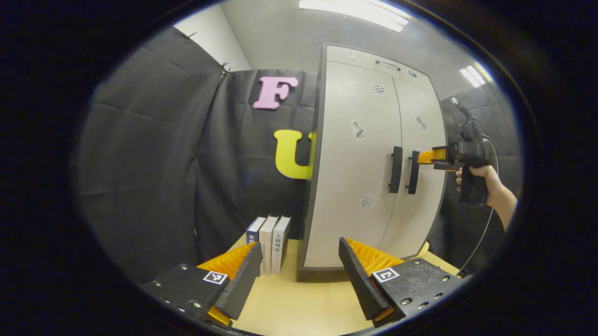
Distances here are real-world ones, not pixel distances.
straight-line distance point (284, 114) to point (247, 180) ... 0.523 meters
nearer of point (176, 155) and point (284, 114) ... Point (176, 155)
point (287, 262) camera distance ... 0.585 meters
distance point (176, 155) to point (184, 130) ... 0.176 meters
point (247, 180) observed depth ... 0.866 meters
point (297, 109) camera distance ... 0.898 meters
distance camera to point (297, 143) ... 0.886 meters
